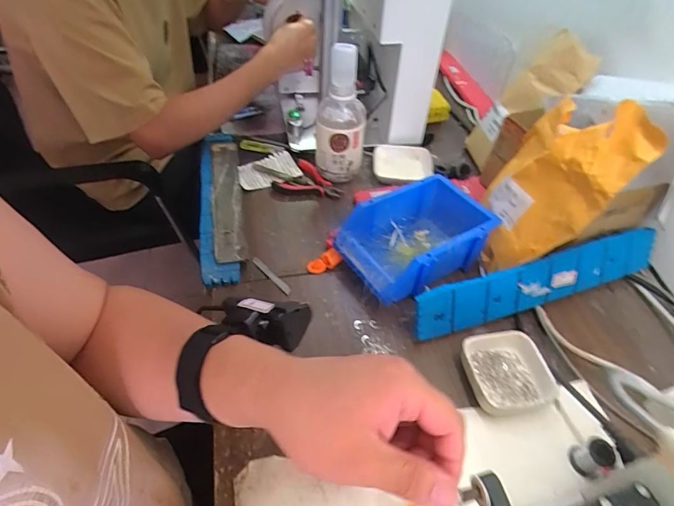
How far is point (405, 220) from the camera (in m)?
0.494
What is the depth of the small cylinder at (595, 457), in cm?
37.6
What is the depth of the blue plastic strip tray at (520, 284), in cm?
49.3
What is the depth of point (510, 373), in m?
0.419
